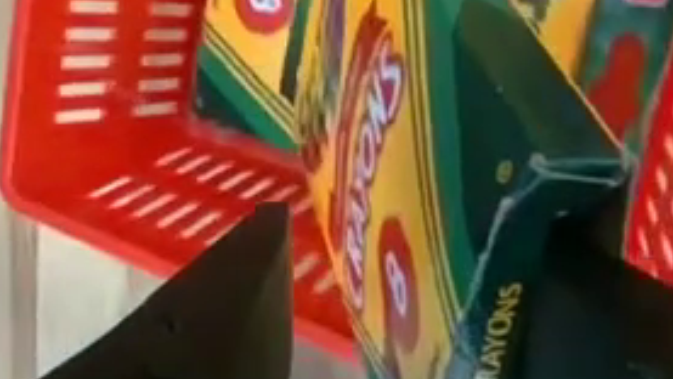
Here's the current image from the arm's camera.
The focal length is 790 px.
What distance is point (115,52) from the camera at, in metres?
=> 0.199 metres
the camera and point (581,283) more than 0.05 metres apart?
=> yes
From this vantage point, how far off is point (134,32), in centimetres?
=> 20.2 centimetres
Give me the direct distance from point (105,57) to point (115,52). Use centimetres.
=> 0.3 centimetres
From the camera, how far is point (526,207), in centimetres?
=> 8.1 centimetres
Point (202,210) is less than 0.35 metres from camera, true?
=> yes
